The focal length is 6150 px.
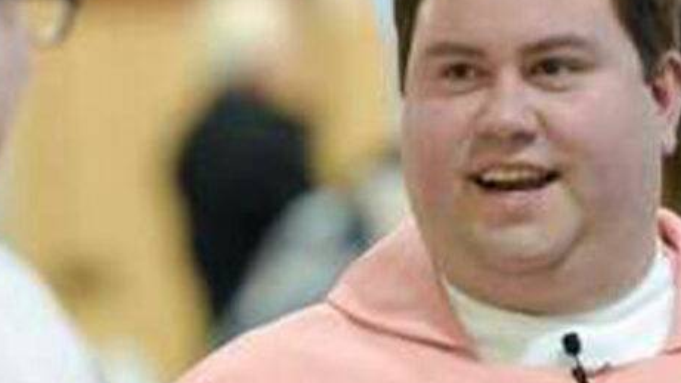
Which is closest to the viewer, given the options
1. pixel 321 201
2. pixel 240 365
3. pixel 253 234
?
pixel 240 365

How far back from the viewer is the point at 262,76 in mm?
17319

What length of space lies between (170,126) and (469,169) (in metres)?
14.1

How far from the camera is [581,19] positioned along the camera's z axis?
230 inches

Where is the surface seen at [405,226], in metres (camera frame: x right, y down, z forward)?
(0.06, 0.04, 6.10)

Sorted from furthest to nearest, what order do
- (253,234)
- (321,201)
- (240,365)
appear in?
(253,234)
(321,201)
(240,365)

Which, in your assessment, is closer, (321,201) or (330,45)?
(321,201)

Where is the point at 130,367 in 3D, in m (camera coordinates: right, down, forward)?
(-0.48, 0.40, 14.04)

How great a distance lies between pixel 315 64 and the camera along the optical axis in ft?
64.6

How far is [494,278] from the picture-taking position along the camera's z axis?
5842 millimetres

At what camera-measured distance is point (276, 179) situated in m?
17.0

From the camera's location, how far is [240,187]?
17144 millimetres

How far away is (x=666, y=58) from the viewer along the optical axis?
5998mm

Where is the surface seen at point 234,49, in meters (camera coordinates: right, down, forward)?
(-0.30, -0.40, 17.34)

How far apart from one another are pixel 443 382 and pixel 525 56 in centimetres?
32

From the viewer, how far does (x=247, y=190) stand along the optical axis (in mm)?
17144

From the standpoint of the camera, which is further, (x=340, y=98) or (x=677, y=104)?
(x=340, y=98)

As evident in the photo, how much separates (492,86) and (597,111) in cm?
10

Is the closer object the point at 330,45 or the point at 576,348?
the point at 576,348

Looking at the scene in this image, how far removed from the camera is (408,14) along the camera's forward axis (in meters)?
5.98

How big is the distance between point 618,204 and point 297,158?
1119 centimetres

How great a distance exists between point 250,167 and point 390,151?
2424 mm

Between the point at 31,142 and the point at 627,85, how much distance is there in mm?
14058
